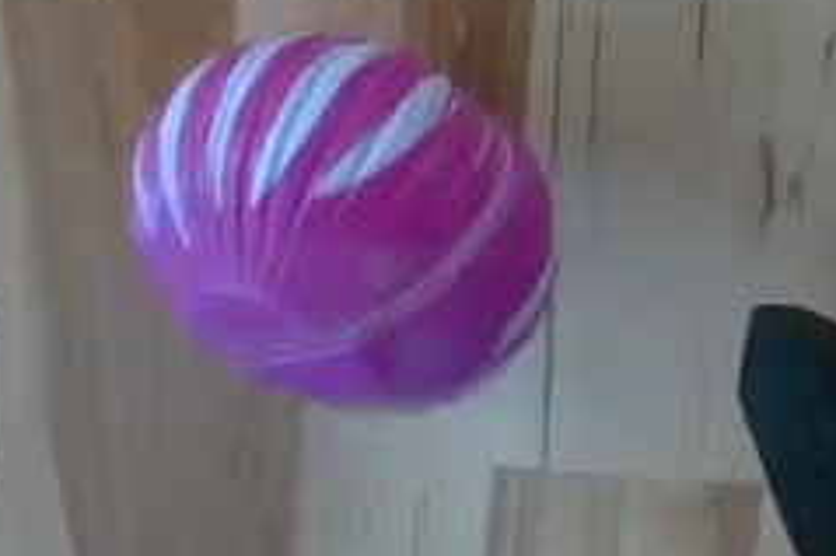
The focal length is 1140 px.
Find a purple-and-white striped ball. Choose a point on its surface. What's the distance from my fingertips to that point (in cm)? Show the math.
Where the fingertips would meet: pixel (396, 366), depth ≈ 11.0 cm
Purple-and-white striped ball: pixel (341, 194), depth ≈ 13.5 cm
Forward = object depth - fingertip depth = 13.5 - 11.0 = 2.5 cm
Right of the fingertips ≈ -0.4 cm
Down from the fingertips ≈ -1.6 cm
Distance = sqrt(forward^2 + right^2 + down^2) = sqrt(2.5^2 + (-0.4)^2 + (-1.6)^2) = 3.0 cm
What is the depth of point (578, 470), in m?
0.183
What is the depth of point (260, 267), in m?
0.138
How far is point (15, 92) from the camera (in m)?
0.176
